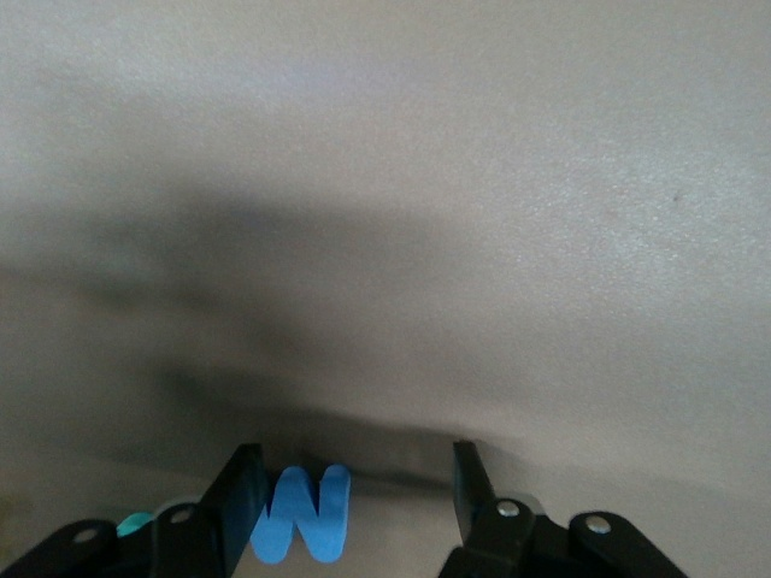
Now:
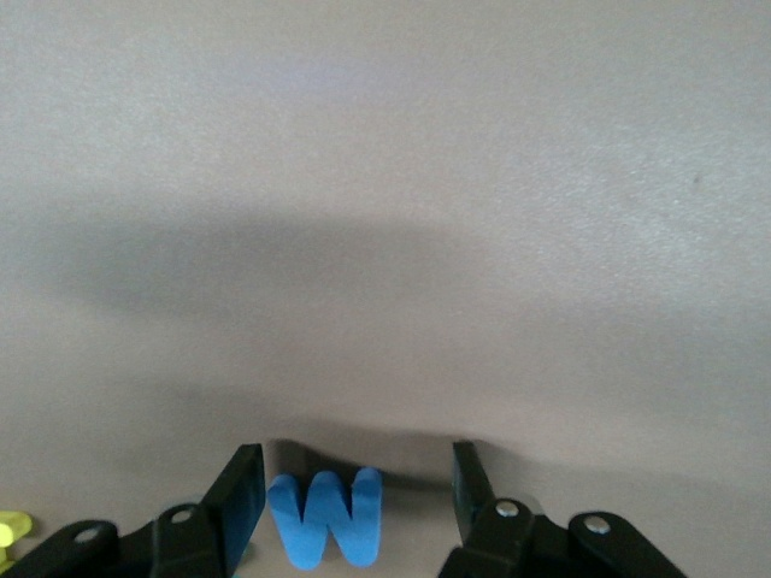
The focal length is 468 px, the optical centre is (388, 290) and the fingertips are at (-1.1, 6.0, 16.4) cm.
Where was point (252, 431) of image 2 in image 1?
[243, 425]
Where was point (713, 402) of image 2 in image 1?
[679, 418]
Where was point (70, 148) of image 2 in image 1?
[50, 126]
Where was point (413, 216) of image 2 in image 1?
[395, 216]
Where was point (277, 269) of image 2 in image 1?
[257, 261]
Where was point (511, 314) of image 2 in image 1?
[486, 320]
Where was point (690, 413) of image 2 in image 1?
[657, 428]
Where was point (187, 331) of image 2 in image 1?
[170, 319]
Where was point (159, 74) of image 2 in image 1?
[145, 56]
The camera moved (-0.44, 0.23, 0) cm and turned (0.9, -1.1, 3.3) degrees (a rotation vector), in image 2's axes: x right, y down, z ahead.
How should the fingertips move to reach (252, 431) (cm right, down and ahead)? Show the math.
Same point in image 1: (243, 425)
Lens distortion: small
Corrected for the turn = (243, 425) rotated by (-0.9, 1.1, -3.3) degrees = (260, 440)
Shift in y = 440 − 431 = 9 px, too small to triangulate
Depth ≈ 16.0 cm
Right of the camera = (x − centre x) × depth / focal length = (252 − 388) × 16.0 / 468 = -4.6 cm
Down from the camera = (y − centre y) × depth / focal length = (431 − 290) × 16.0 / 468 = 4.8 cm
From the fingertips = (right, down, depth) − fingertips = (-4.6, 4.8, 16.0) − (-1.1, 6.0, 16.4) = (-3.5, -1.2, -0.4) cm
Is that point where the fingertips would close? maybe
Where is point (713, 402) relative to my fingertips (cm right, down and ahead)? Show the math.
Same point in image 1: (679, 418)
Lens distortion: small, but the shift is too small to rely on once the turn is undone
Depth ≈ 14.5 cm
Right of the camera = (x − centre x) × depth / focal length = (713 − 388) × 14.5 / 468 = 10.1 cm
Down from the camera = (y − centre y) × depth / focal length = (402 − 290) × 14.5 / 468 = 3.5 cm
From the fingertips = (right, down, depth) − fingertips = (10.1, 3.5, 14.5) − (-1.1, 6.0, 16.4) = (11.2, -2.5, -1.9) cm
Is that point where the fingertips would close? no
